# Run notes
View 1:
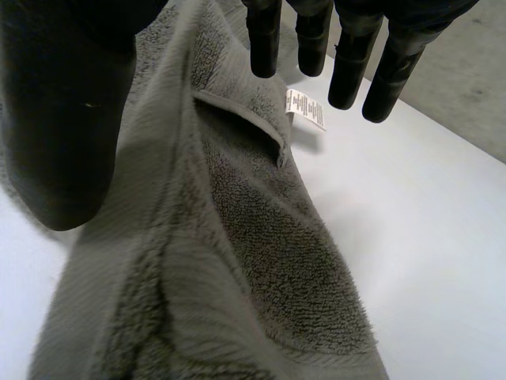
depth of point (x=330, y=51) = 28 inches.
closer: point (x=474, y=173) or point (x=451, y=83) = Point (x=474, y=173).
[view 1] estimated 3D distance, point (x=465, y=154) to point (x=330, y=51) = 14 inches.
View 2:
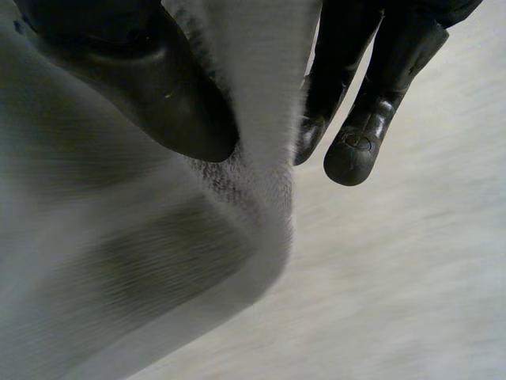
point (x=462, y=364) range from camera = 22 inches.
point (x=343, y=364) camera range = 20 inches.
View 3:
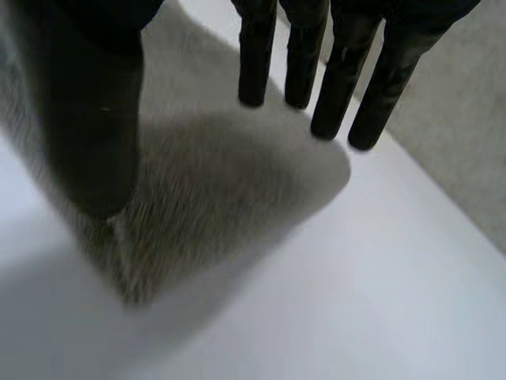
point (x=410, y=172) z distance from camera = 21 inches.
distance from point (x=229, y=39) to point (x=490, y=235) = 22 inches.
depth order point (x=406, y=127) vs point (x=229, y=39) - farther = Point (x=406, y=127).
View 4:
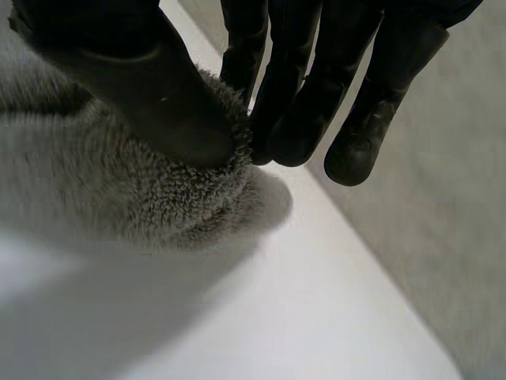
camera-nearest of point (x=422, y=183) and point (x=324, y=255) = Point (x=324, y=255).
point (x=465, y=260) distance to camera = 21 inches.
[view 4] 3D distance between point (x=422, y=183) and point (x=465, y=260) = 6 inches.
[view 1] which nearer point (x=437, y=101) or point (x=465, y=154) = Point (x=465, y=154).
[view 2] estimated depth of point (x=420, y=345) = 21 inches.
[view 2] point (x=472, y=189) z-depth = 22 inches.
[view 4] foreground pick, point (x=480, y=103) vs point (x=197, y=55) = Point (x=480, y=103).
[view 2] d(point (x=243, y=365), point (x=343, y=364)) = 7 inches.
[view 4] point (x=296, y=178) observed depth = 22 inches.
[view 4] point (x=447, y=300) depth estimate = 21 inches.
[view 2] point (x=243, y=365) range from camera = 19 inches.
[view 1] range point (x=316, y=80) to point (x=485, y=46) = 11 inches.
